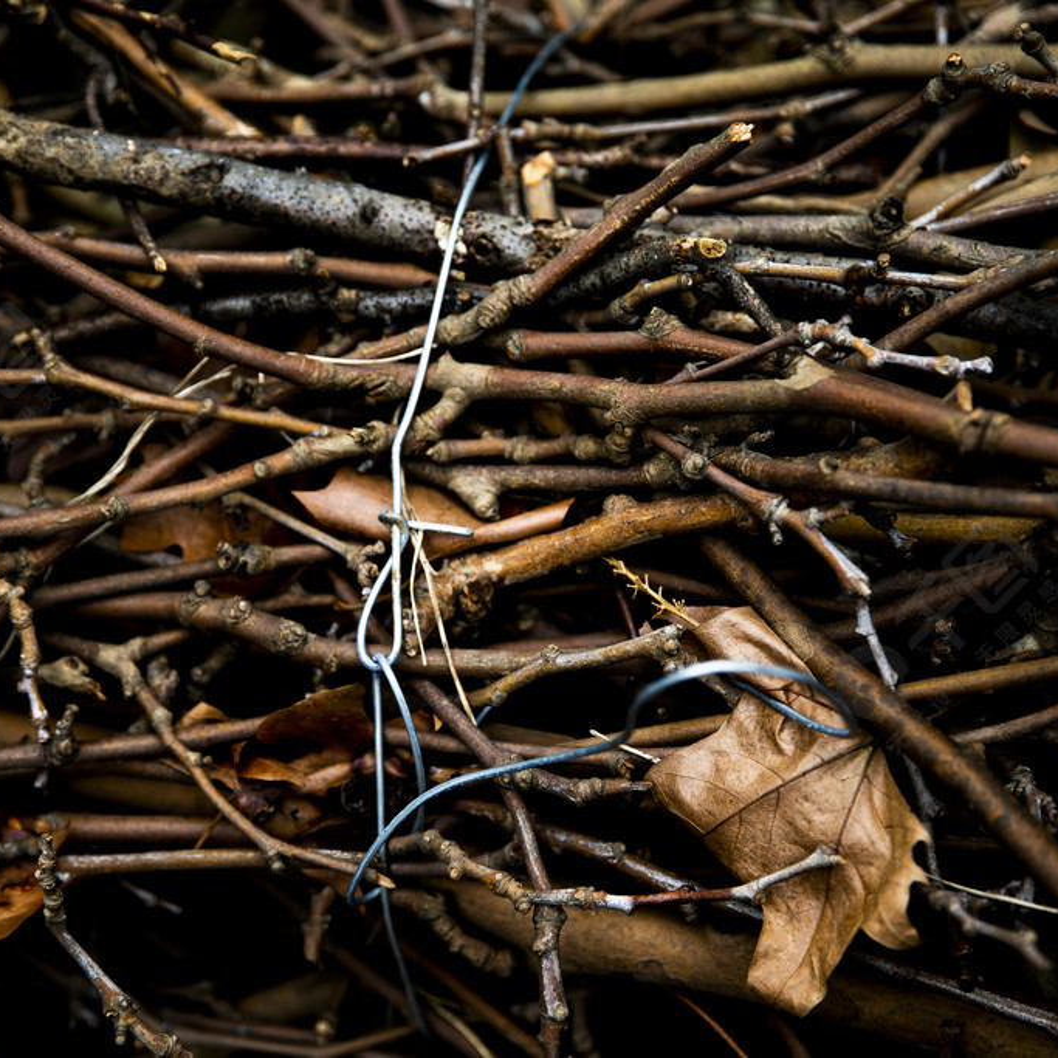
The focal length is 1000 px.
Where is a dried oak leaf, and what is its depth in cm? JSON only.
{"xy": [790, 817], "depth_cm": 26.6}
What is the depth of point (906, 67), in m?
0.368
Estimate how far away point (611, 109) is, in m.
0.392
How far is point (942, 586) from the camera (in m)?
0.293
